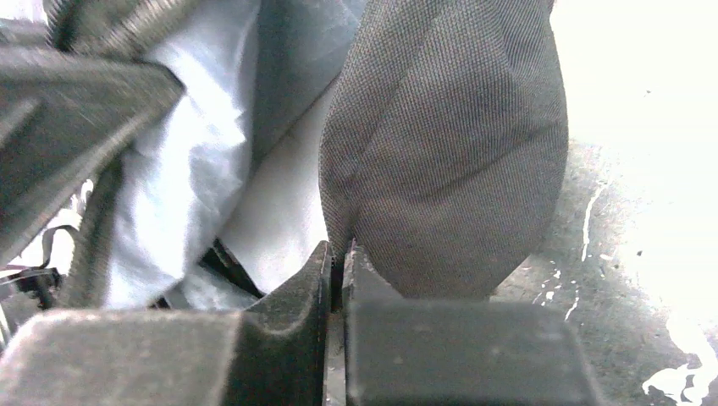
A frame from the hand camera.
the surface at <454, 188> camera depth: 14.7 cm
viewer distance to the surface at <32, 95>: 8.8 cm
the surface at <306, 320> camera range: 7.0 cm
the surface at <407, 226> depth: 14.7 cm
